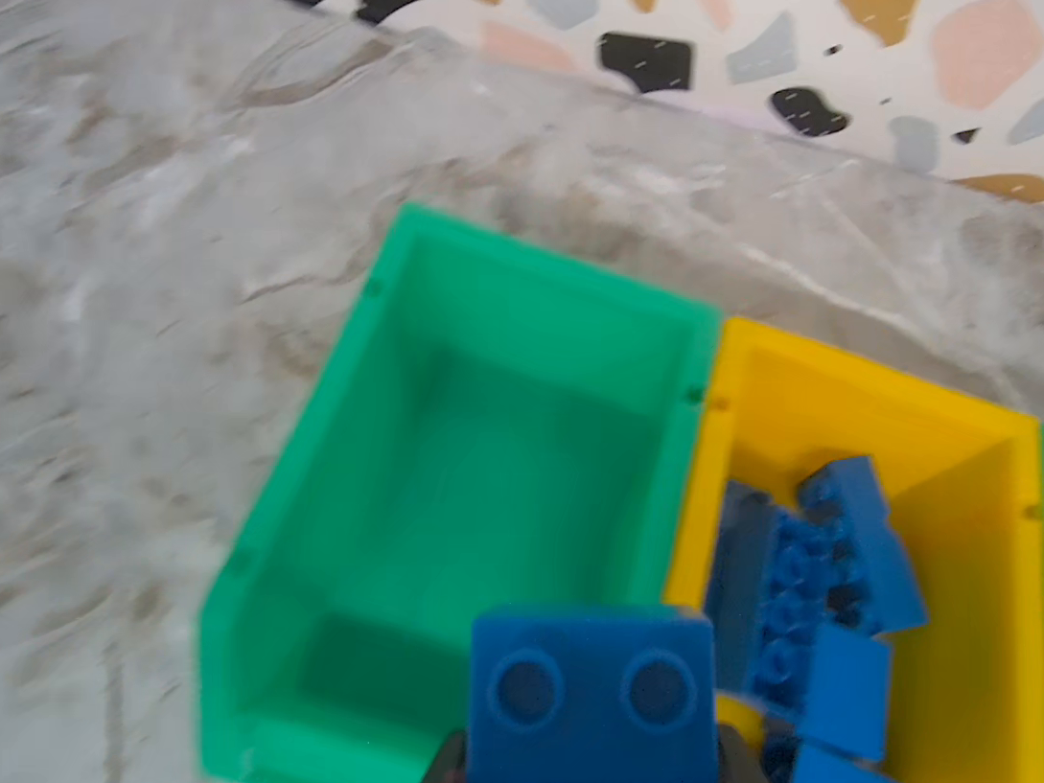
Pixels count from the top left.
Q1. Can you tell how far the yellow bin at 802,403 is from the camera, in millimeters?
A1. 249 millimeters

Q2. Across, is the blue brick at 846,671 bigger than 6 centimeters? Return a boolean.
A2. false

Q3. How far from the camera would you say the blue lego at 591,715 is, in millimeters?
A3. 81 millimeters

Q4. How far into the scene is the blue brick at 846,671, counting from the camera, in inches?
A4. 9.2 inches

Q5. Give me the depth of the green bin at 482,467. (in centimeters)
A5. 27.6 centimeters

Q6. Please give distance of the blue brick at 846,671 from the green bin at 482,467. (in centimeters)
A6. 15.9 centimeters

